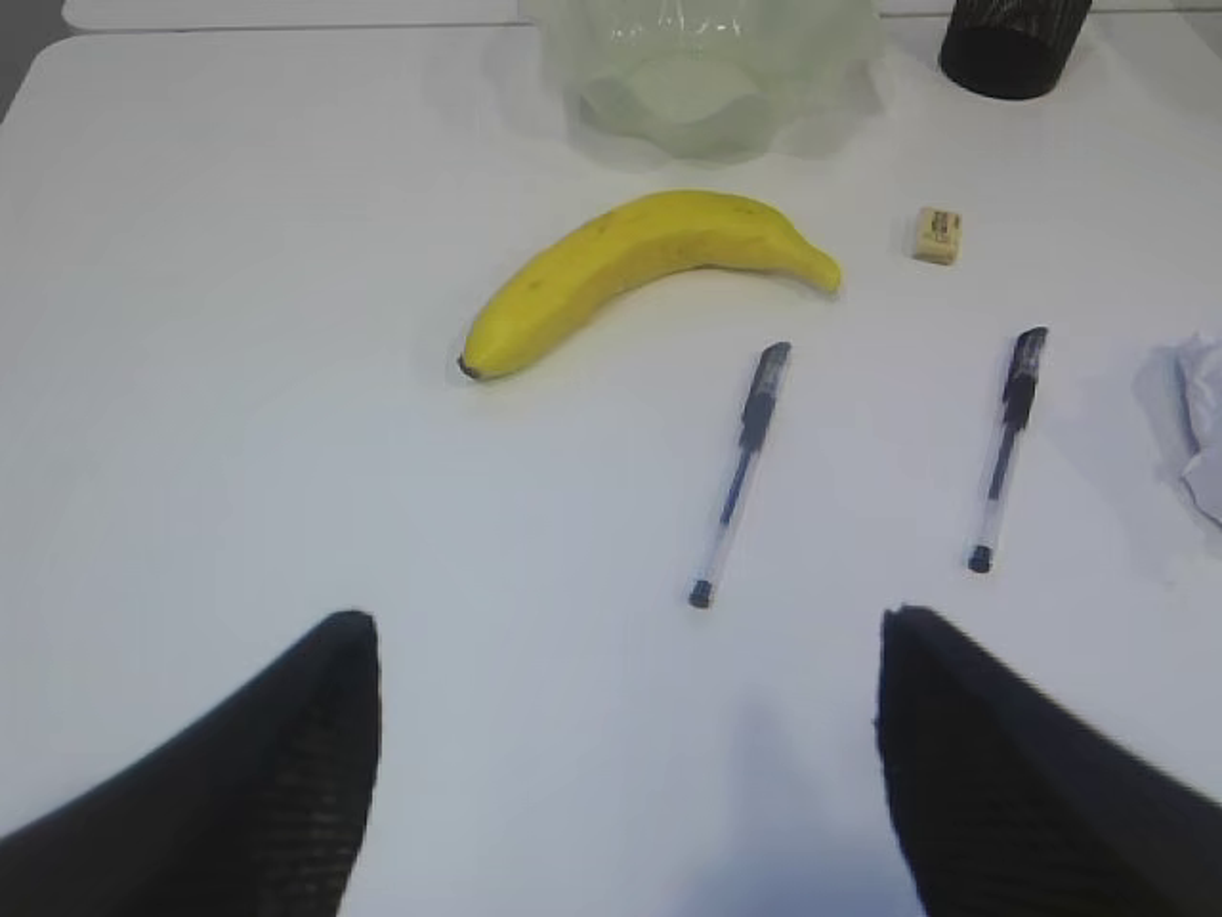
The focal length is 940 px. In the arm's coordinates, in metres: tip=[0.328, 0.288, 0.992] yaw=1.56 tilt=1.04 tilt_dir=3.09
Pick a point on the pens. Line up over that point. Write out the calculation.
Pens: pixel (743, 469)
Where the gripper would land: below the image
Offset right in the image ≈ 0.070 m
Offset up in the image ≈ 0.196 m
Image right, in the arm's axes = (cos(yaw), sin(yaw)) = (cos(1.56), sin(1.56)) = (0.011, 1.000)
Image up, in the arm's axes = (-sin(yaw), cos(yaw)) = (-1.000, 0.011)
Move = offset right × image right + offset up × image up = 0.070 × (0.011, 1.000) + 0.196 × (-1.000, 0.011) = (-0.195, 0.072) m
Goal = tip + move = (0.328, 0.288) + (-0.195, 0.072) = (0.133, 0.360) m
Length of the move = √((-0.195)² + 0.072²) = 0.208 m
Lined up already (within 0.02 m)? 0.208 ≥ 0.02, so no
